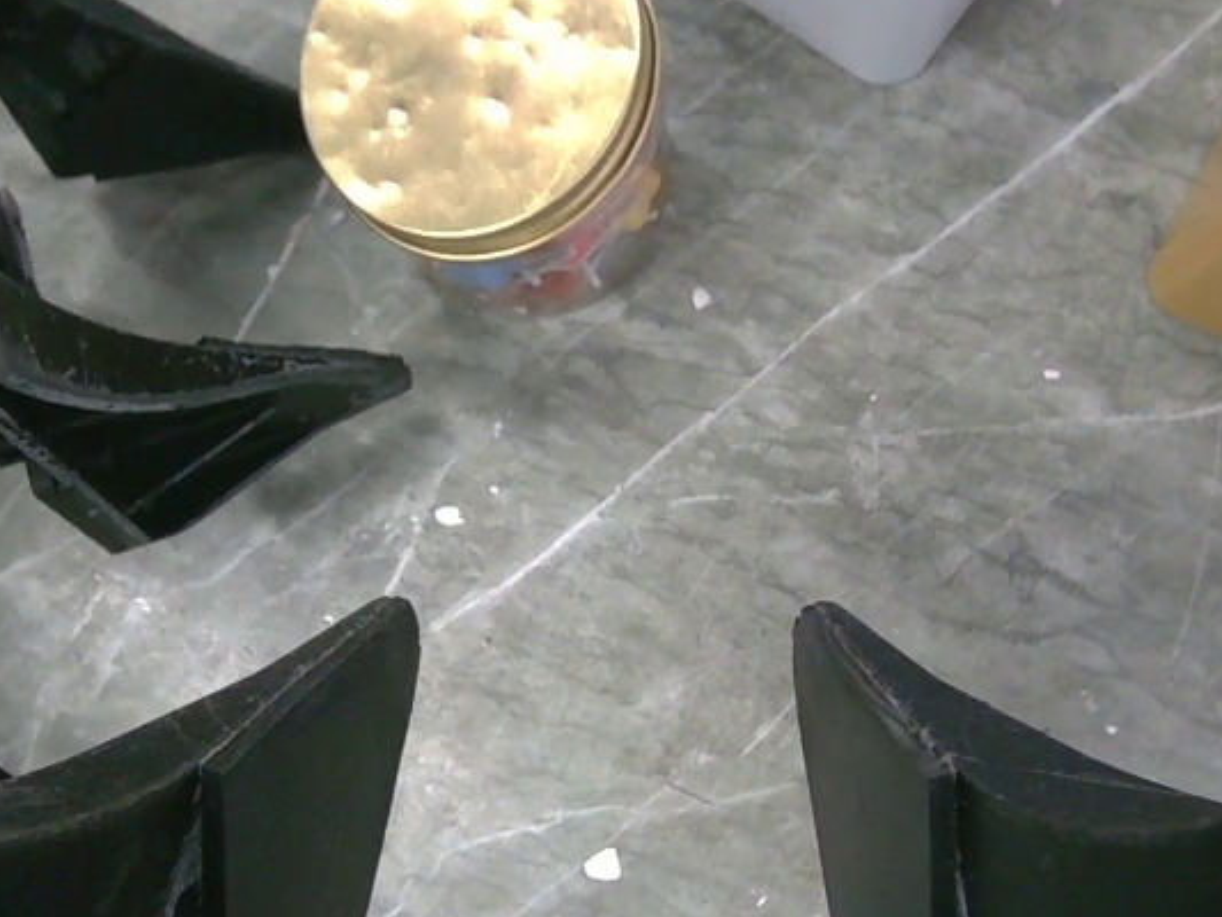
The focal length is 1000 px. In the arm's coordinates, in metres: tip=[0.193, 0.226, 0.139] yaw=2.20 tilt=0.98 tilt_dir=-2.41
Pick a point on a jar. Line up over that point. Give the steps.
Jar: pixel (475, 99)
Where the gripper would land: (690, 612)
Offset right in the picture ≈ -0.040 m
Offset up in the picture ≈ 0.113 m
Picture right, in the arm's axes = (cos(yaw), sin(yaw)) = (cos(2.20), sin(2.20)) = (-0.589, 0.808)
Picture up, in the arm's axes = (-sin(yaw), cos(yaw)) = (-0.808, -0.589)
Move = offset right · picture right + offset up · picture up = -0.040 · (-0.589, 0.808) + 0.113 · (-0.808, -0.589) = (-0.068, -0.099) m
New position = tip + move = (0.193, 0.226) + (-0.068, -0.099) = (0.125, 0.127) m
Distance to move = √((-0.068)² + (-0.099)²) = 0.120 m
Lined up before the move (within 0.02 m)? 0.120 ≥ 0.02, so no
